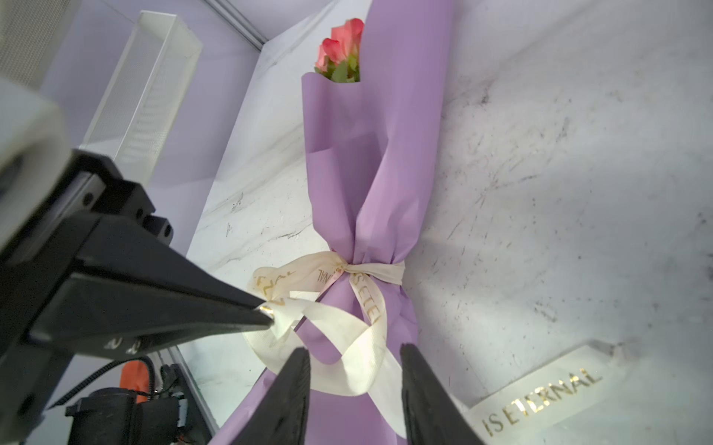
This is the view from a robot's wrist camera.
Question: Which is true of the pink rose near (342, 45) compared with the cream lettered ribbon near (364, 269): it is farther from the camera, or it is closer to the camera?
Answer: farther

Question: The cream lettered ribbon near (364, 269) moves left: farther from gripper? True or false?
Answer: false

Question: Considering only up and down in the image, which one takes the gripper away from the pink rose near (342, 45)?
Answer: down

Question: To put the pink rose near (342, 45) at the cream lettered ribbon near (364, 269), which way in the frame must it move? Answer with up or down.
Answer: down

